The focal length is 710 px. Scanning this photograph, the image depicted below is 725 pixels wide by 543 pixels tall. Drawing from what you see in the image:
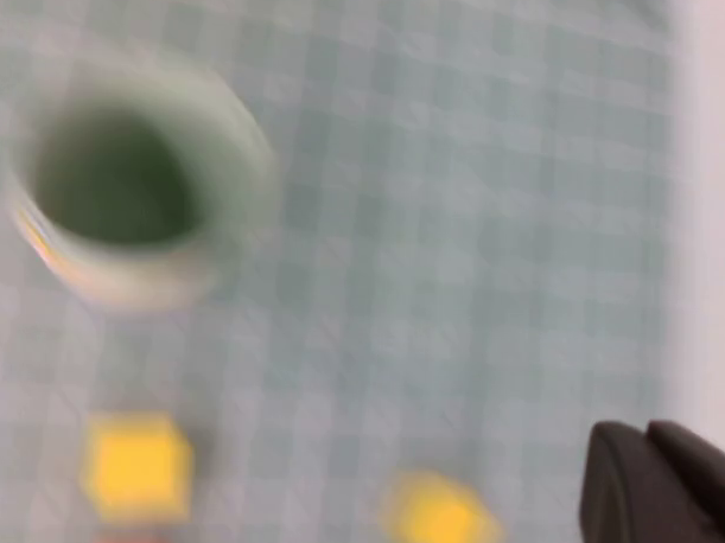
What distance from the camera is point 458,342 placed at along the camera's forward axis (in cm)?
42.3

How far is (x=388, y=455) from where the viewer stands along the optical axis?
15.45 inches

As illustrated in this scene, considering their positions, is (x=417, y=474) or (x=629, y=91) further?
(x=629, y=91)

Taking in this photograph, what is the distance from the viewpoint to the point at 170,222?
357 mm

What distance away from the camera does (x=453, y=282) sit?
0.43 metres

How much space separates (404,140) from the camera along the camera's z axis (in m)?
0.44

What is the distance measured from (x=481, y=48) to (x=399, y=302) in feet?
0.60

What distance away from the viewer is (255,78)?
1.353 feet

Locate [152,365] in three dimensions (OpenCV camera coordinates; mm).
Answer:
(-104, 47, 352)

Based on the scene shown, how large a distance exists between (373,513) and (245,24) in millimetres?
285

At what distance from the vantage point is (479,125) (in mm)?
458

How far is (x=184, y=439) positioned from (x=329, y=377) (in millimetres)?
82

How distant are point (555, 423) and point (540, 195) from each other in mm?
144

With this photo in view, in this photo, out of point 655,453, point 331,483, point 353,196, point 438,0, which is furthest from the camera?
point 438,0

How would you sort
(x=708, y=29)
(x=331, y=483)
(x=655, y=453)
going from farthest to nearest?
(x=708, y=29) → (x=331, y=483) → (x=655, y=453)

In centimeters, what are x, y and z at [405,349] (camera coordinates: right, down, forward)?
(2.4, 4.4, 40.8)

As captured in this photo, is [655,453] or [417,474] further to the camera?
[417,474]

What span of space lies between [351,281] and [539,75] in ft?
0.65

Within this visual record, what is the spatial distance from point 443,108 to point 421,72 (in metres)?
0.03

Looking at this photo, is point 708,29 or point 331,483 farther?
point 708,29

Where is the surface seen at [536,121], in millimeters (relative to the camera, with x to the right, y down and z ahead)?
(114, -98, 473)

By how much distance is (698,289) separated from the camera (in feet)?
1.61

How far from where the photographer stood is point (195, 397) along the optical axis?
14.07 inches
